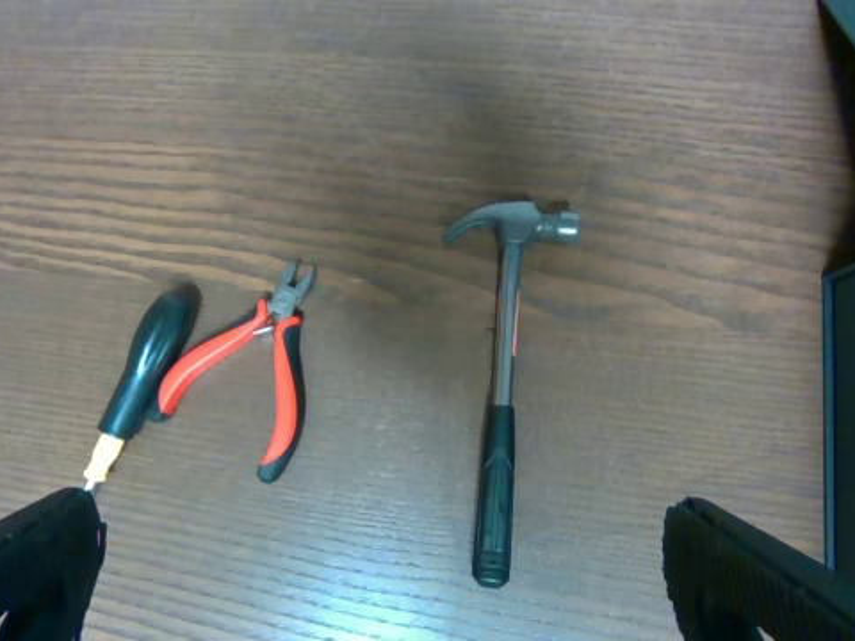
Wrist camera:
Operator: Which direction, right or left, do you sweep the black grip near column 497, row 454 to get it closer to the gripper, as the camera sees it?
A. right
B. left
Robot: B
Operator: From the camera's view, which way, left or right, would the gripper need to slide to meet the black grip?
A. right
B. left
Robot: A
